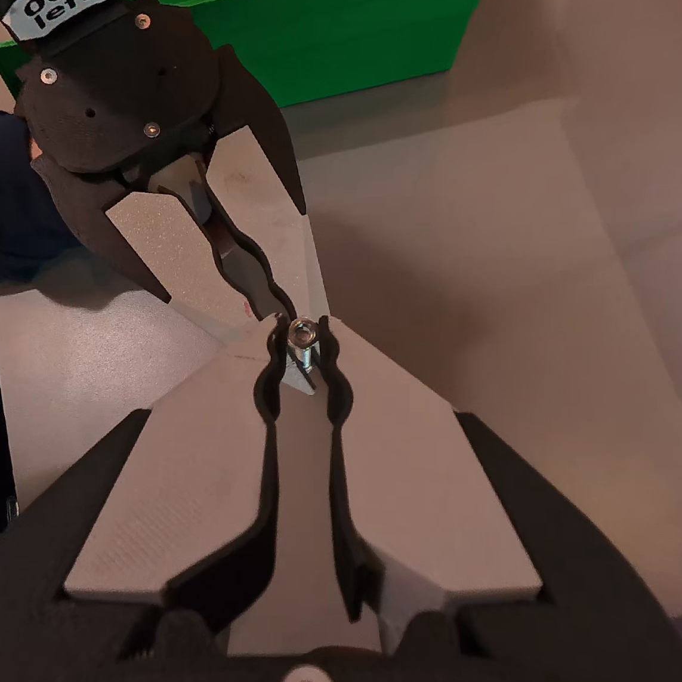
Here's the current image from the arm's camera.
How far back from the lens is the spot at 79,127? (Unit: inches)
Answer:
6.8in
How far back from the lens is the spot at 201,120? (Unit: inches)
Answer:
7.2in
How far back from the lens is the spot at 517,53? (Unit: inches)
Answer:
14.2in
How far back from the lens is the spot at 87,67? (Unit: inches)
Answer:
6.9in
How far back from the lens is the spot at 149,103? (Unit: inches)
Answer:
7.0in
